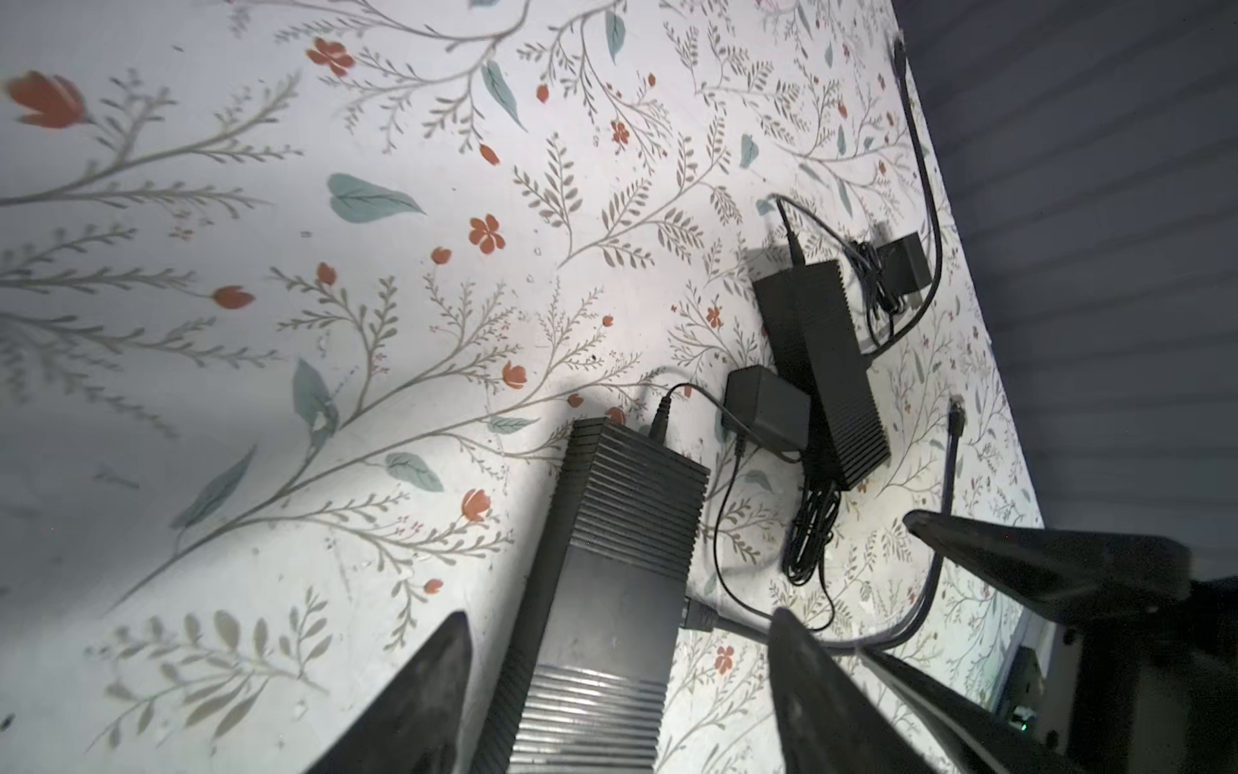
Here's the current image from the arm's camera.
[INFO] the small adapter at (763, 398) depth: 24.6 cm
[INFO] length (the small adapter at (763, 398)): 5.7 cm
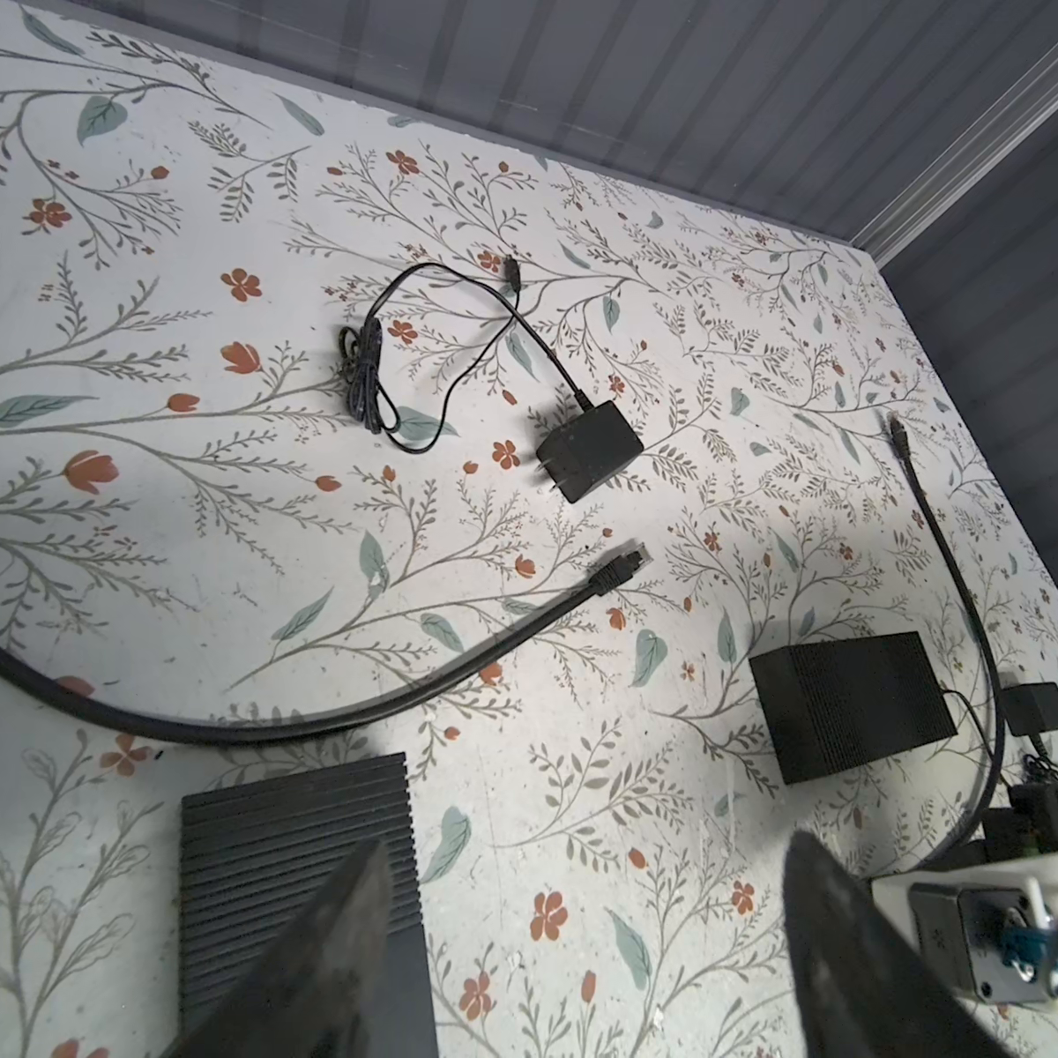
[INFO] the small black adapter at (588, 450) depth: 31.8 cm
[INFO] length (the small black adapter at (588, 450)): 5.2 cm
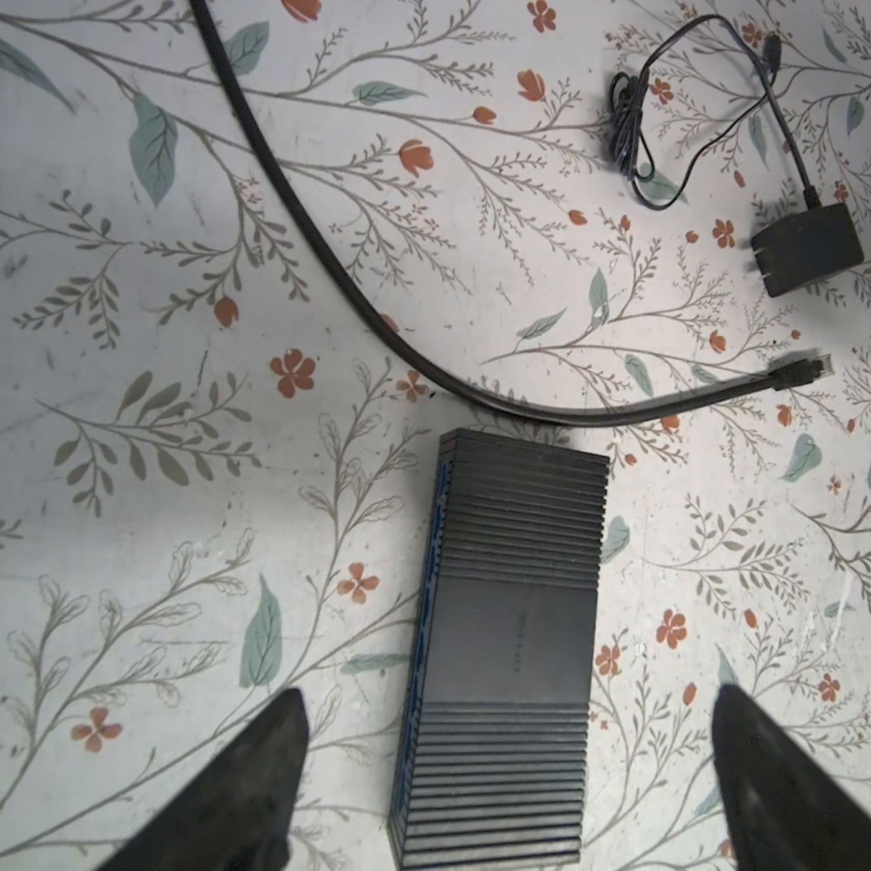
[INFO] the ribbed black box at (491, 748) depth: 17.4 cm
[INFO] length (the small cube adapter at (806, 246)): 5.5 cm
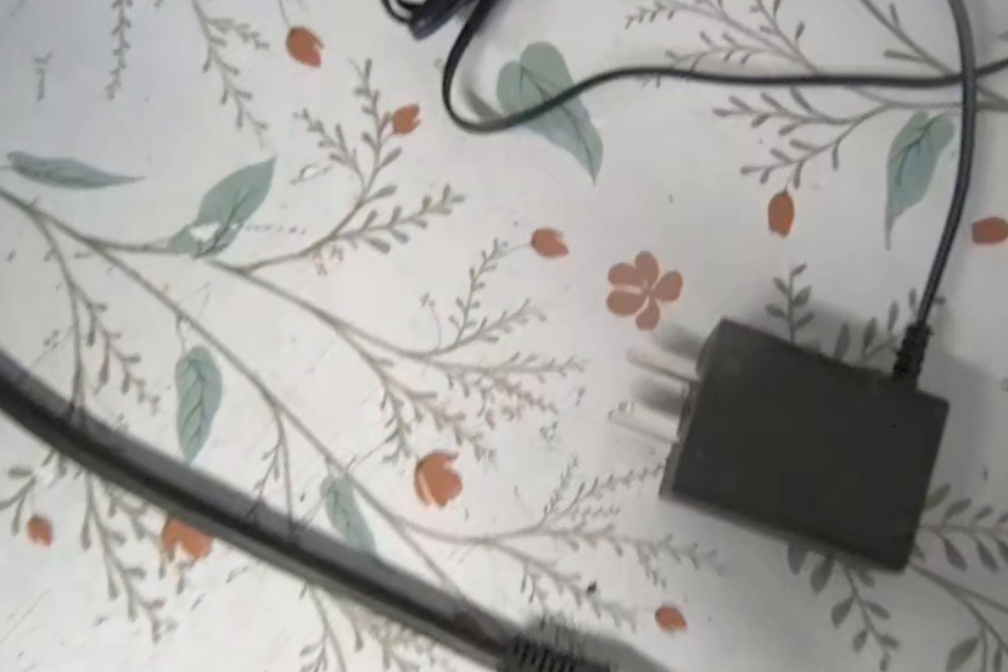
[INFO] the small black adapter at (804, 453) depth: 16.1 cm
